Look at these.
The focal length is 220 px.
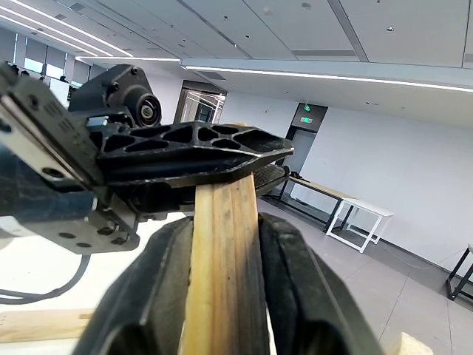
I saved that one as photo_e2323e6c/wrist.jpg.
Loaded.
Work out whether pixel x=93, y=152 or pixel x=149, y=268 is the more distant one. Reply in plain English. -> Pixel x=93, y=152 is deeper.
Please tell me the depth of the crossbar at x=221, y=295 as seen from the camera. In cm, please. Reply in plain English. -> 7.9 cm.
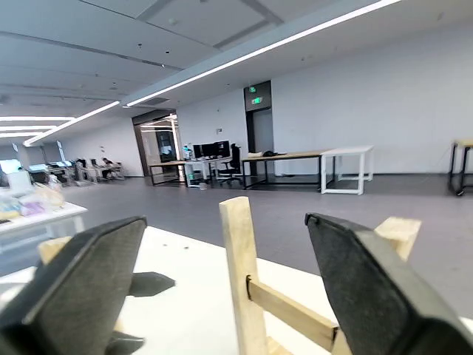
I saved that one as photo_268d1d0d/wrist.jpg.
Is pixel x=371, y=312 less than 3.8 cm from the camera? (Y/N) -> N.
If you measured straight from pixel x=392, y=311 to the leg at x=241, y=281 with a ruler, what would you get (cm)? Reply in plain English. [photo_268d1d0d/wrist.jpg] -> roughly 17.7 cm
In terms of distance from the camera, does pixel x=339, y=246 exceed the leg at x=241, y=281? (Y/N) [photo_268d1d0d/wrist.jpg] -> N.
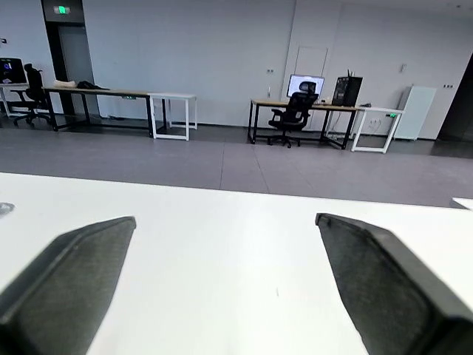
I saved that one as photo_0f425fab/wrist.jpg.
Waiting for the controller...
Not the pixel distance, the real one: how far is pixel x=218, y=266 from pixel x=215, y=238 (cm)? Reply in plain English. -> 5.1 cm or so.
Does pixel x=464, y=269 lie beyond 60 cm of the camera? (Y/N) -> N.
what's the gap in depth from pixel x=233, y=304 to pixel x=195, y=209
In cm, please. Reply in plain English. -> Pixel x=195, y=209 sits 14.5 cm further back.
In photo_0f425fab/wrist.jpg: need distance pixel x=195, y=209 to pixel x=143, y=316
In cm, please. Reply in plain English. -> Looks like 18.4 cm.
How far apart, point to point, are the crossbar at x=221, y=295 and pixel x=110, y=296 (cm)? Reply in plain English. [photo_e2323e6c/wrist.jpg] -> Looks like 3.6 cm.
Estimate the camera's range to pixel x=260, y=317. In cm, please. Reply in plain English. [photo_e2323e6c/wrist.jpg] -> The camera is 7.6 cm from pixel x=260, y=317.
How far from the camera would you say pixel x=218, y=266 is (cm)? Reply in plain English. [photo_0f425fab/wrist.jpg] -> That's 26.1 cm.
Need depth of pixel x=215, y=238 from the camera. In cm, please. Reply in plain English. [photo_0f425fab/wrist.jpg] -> 30.5 cm.
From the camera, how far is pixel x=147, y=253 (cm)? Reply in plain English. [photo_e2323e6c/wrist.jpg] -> Maybe 7.0 cm.
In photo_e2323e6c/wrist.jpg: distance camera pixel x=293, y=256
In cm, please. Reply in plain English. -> 6.8 cm.
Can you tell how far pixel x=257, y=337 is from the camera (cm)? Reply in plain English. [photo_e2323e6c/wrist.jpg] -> Pixel x=257, y=337 sits about 7.4 cm away.
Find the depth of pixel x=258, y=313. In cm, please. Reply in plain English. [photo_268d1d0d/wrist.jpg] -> Around 22.7 cm.
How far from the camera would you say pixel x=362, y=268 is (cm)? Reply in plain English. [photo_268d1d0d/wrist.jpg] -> It's 6.2 cm away.
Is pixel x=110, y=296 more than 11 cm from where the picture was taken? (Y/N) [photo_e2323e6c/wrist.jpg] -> N.
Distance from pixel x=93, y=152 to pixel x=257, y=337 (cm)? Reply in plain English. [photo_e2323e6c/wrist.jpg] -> approx 9.9 cm
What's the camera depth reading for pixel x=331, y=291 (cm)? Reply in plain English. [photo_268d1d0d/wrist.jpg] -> About 8.0 cm.
